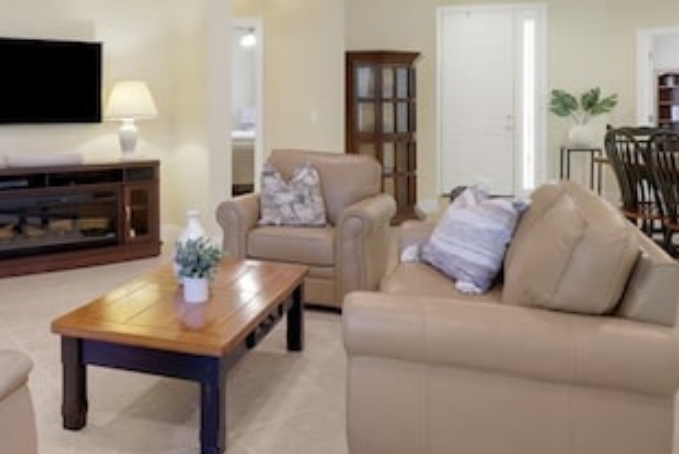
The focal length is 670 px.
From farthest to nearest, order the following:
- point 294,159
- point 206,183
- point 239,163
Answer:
1. point 239,163
2. point 206,183
3. point 294,159

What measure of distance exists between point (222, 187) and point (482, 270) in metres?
3.06

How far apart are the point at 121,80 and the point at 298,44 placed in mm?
1695

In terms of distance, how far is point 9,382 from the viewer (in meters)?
1.49

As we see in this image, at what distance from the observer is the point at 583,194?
256 cm

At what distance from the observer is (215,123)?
208 inches

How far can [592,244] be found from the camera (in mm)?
2043

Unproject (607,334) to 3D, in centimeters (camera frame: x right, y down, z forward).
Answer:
(69, 27, 194)

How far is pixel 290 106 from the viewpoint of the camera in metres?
6.29

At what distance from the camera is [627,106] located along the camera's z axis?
841 cm

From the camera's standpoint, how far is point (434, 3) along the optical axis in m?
7.49

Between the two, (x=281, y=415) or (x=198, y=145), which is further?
(x=198, y=145)

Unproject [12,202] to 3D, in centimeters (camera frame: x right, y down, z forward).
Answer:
(-235, -16, 451)

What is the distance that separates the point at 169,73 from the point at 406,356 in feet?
14.8

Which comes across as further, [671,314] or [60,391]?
[60,391]

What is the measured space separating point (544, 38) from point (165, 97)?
4.98 m

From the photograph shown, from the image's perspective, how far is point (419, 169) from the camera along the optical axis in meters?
7.53

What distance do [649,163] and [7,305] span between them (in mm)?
4304

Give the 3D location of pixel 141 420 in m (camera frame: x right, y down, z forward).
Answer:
(-0.78, 0.74, 2.63)

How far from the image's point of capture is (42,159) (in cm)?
477

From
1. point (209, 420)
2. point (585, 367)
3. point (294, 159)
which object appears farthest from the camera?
point (294, 159)

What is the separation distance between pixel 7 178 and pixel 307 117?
9.01 ft
